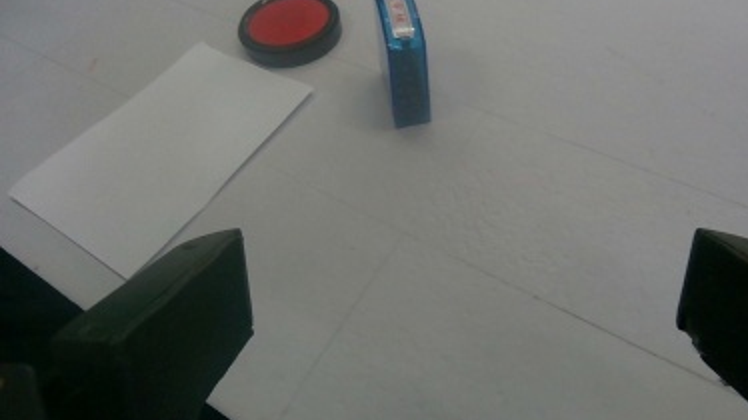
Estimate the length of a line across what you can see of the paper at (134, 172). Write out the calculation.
Physical size ~ 14.5 cm
Opposite edges: (66, 237), (249, 65)
Size in the image = sqrt((249 - 66)**2 + (237 - 65)**2) = 251 px
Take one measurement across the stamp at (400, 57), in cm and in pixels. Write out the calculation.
Physical size ~ 2.0 cm
Opposite edges: (386, 60), (425, 54)
Size in the image = sqrt((425 - 386)**2 + (60 - 54)**2) = 39 px
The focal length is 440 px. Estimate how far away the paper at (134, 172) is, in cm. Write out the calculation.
Distance = focal length * physical size / size in the image = 440 * 14.5 / 251 = 25.4 cm
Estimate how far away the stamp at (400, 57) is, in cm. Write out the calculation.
Distance = focal length * physical size / size in the image = 440 * 2.0 / 39 = 22.6 cm
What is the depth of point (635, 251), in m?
0.201
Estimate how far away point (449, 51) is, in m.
0.283
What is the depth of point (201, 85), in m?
0.280
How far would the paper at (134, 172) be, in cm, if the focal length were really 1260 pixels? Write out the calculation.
Distance = focal length * physical size / size in the image = 1260 * 14.5 / 251 = 72.8 cm
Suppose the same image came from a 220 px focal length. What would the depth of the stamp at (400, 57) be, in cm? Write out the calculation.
Distance = focal length * physical size / size in the image = 220 * 2.0 / 39 = 11.3 cm
